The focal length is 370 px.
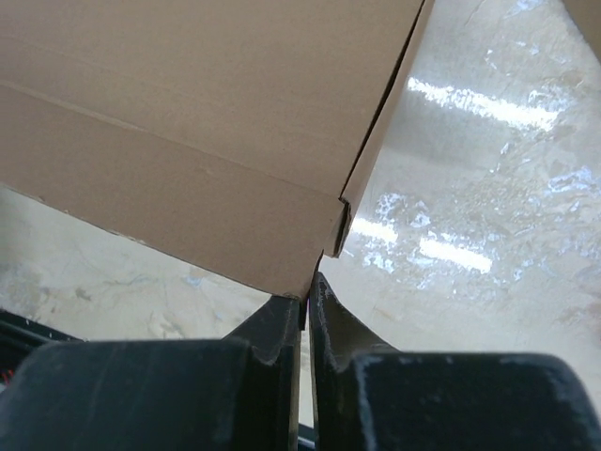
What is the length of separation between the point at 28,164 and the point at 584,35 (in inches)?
13.60

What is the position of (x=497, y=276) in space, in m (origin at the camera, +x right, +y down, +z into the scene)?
(0.167, 0.040, 0.324)

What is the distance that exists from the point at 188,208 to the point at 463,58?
245 millimetres

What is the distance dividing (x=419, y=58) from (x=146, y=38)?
0.648 ft

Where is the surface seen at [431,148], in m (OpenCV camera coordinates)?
(0.102, -0.068, 0.304)

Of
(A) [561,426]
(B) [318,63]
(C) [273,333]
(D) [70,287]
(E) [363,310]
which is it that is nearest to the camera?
(A) [561,426]

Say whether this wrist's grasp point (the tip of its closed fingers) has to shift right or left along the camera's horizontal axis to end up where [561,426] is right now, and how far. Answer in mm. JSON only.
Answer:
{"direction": "right", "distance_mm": 22}

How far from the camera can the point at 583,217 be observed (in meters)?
0.292

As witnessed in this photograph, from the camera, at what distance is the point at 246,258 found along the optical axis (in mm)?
133

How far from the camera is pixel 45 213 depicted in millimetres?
427

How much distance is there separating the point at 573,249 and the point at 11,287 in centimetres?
63.7

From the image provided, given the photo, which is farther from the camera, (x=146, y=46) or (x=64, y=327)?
(x=64, y=327)

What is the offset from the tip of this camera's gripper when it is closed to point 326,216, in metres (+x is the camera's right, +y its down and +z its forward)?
(0.009, -0.024, 0.001)

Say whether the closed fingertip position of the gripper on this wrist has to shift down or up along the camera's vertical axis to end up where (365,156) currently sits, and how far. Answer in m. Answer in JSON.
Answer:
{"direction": "up", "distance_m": 0.053}

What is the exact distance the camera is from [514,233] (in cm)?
30.9

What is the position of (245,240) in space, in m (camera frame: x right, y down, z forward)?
(-0.023, 0.003, 0.138)

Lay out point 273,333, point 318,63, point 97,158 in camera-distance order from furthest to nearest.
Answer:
point 318,63
point 97,158
point 273,333

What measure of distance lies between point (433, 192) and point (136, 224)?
0.247m

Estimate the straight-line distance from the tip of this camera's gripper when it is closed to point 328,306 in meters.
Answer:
0.050

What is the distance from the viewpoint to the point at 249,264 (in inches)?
5.20

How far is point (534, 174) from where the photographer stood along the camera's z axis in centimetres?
29.1

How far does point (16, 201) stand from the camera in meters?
0.431

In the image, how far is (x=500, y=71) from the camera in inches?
10.83

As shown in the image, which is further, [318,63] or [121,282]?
[121,282]

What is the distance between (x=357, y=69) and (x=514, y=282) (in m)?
0.241

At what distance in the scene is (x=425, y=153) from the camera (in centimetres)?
30.6

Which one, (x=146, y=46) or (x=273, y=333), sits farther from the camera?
(x=146, y=46)
